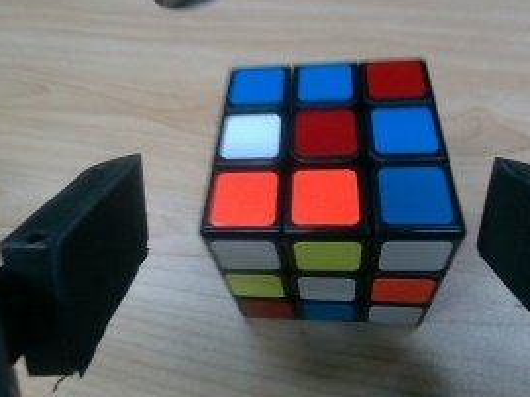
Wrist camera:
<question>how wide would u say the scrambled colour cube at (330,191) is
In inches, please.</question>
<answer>2.0</answer>
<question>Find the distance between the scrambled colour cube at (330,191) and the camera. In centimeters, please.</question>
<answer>8.1</answer>
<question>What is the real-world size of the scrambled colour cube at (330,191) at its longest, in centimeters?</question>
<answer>7.3</answer>
